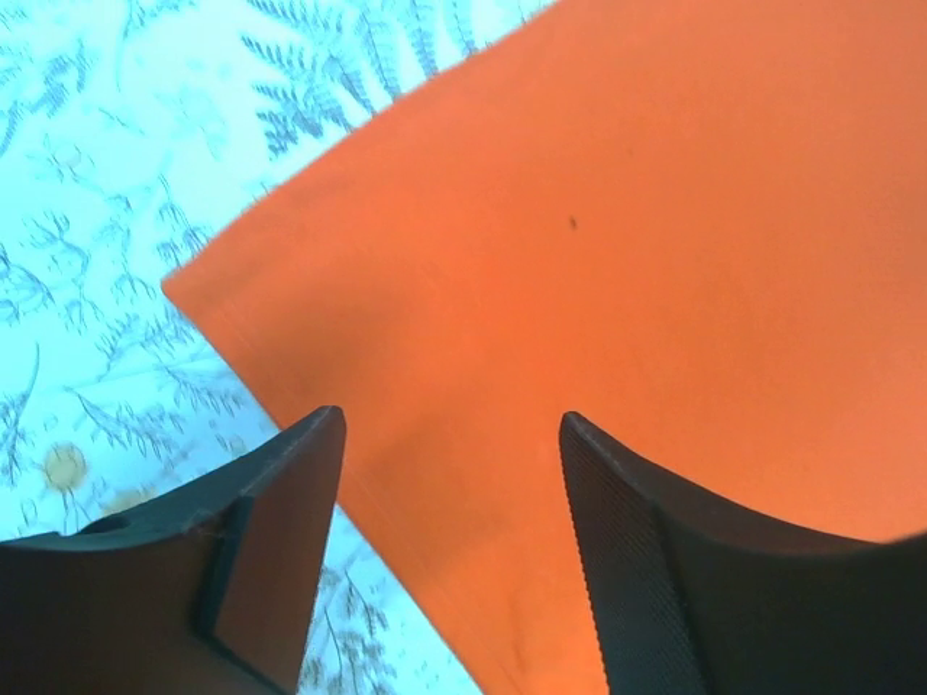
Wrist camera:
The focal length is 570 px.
(1) left shift needed to align gripper with the orange cloth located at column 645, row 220? (yes/no)
Solution: no
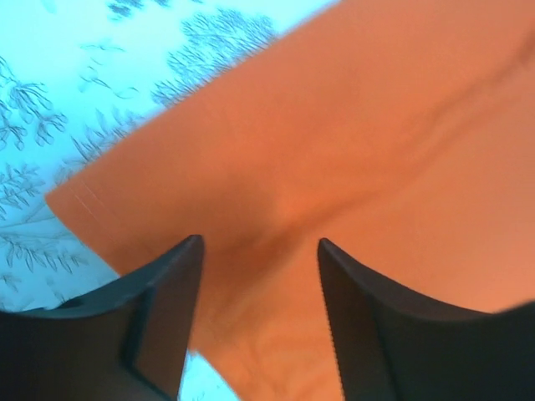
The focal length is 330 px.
(2) left shift needed to align gripper with the orange cloth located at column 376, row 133? (yes/no)
Solution: no
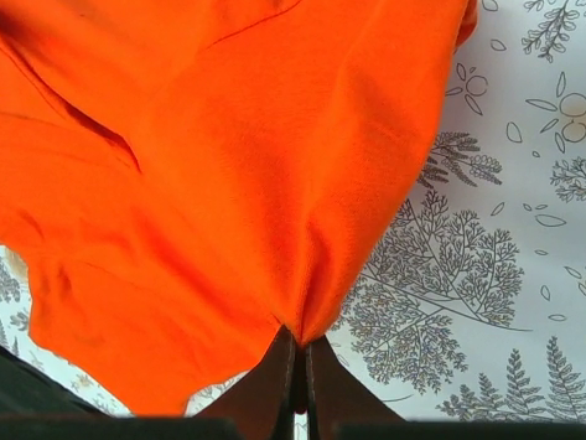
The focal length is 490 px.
(3) left shift needed to align gripper with the orange cloth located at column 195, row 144? (yes/no)
Solution: yes
